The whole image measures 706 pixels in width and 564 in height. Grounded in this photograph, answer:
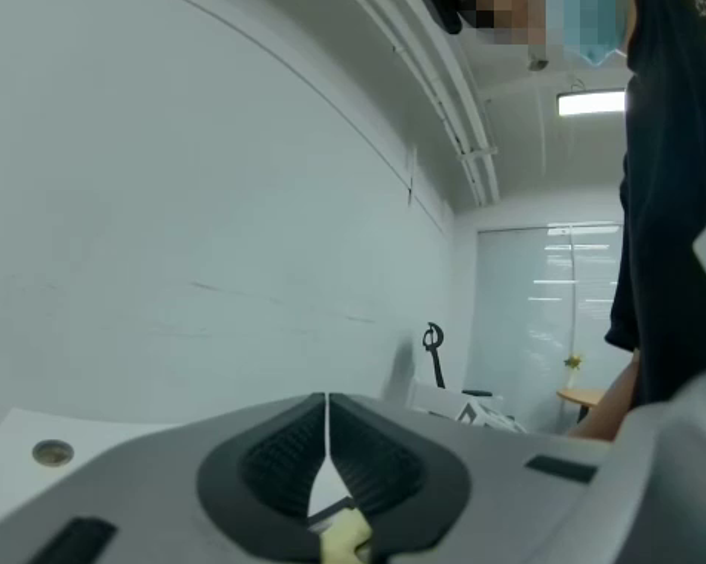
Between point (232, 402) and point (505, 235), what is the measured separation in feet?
9.31

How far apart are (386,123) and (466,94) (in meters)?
0.63

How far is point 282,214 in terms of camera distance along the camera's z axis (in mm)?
820

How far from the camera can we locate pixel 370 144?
1284 millimetres

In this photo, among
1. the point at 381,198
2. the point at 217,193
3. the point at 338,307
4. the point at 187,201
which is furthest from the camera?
the point at 381,198

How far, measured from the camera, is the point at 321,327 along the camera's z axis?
38.30 inches

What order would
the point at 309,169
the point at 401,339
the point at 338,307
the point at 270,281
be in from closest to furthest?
the point at 270,281 < the point at 309,169 < the point at 338,307 < the point at 401,339

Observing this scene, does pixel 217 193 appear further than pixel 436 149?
No

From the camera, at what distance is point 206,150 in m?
0.58

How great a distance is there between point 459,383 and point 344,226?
208.4 cm

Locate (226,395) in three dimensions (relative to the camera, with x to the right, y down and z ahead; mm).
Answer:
(-422, 387, 636)

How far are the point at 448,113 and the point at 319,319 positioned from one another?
1.77 meters

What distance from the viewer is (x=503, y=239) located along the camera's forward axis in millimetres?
2281

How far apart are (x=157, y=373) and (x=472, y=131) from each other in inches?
100.62

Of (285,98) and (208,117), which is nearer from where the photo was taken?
(208,117)

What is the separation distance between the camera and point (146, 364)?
45.5 cm

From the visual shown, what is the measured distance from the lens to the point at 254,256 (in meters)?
0.73

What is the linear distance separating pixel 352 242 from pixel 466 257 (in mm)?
1865

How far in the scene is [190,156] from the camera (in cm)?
54.3

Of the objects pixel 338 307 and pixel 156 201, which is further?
pixel 338 307

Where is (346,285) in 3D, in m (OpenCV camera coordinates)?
(-0.032, 0.018, 1.104)

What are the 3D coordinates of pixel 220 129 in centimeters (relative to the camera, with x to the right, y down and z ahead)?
(-44.4, -53.1, 60.7)

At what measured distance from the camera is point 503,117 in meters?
2.06
